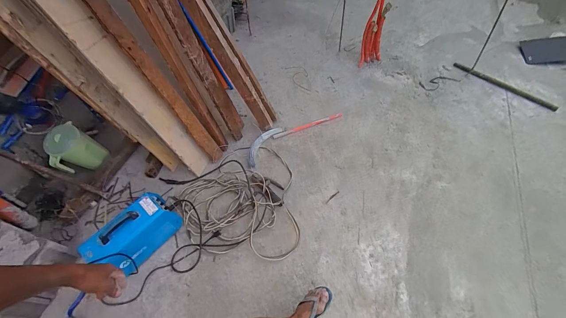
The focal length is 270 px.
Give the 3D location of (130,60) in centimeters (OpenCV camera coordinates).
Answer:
(-58.9, -38.2, 105.8)

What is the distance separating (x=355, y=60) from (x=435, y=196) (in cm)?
117.4

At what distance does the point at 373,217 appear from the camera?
1337 mm

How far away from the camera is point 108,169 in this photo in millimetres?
1499

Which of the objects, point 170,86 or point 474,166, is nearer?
point 170,86

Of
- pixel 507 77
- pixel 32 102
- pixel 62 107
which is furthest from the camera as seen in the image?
pixel 507 77

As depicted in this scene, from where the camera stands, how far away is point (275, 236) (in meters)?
1.288

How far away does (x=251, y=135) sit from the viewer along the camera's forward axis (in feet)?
5.354

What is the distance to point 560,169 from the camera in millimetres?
1474

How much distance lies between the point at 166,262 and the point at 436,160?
4.871 feet

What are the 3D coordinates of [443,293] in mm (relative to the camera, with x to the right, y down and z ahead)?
(673, 564, 1148)

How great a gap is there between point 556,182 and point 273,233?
151.3 centimetres

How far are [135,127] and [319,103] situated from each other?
1090mm

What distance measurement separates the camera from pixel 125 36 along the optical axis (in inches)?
39.39

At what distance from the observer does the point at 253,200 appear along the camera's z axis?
135.2 cm

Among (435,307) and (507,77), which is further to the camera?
(507,77)

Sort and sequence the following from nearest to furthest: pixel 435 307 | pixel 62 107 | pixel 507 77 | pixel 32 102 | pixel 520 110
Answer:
pixel 435 307
pixel 32 102
pixel 62 107
pixel 520 110
pixel 507 77

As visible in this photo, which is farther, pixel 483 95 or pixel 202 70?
pixel 483 95

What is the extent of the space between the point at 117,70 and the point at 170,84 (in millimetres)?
206

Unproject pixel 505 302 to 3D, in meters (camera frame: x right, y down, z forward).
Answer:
(0.924, 0.598, 1.140)

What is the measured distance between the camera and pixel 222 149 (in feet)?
5.046

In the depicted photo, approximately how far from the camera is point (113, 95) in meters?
1.125

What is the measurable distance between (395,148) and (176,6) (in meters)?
1.309
